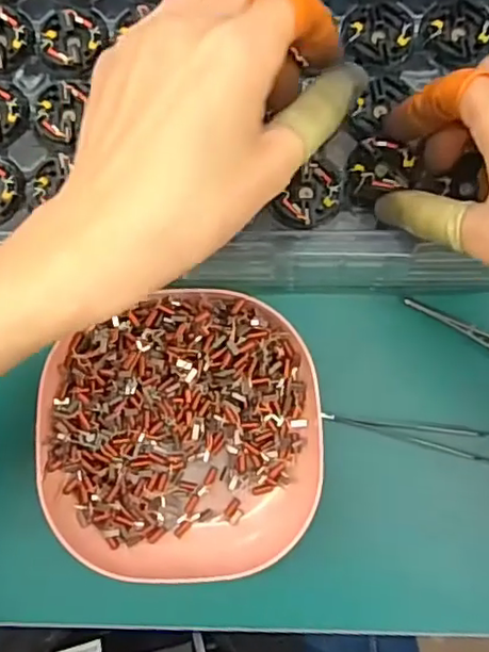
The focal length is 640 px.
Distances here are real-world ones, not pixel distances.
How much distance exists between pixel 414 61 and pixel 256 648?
1.087 ft

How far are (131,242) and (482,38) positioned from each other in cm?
21.9

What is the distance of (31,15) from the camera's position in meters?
0.315

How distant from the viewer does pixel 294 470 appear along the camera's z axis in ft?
1.065

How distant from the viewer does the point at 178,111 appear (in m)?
0.198

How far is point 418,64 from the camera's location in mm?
316

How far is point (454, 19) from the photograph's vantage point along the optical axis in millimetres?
316

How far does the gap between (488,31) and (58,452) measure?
0.294 meters

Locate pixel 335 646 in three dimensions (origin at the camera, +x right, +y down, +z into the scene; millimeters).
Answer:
(59, 211, 444)

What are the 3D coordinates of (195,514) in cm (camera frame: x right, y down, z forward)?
(-2.5, 9.2, 32.4)

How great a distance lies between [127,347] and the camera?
0.313 meters

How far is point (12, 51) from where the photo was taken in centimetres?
31.2

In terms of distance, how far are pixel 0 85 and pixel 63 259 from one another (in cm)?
14.9

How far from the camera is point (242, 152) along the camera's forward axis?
208 millimetres

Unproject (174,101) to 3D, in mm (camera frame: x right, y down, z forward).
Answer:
(-23, -71, 199)

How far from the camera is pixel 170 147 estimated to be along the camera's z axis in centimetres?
19.9

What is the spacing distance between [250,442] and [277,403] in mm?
24
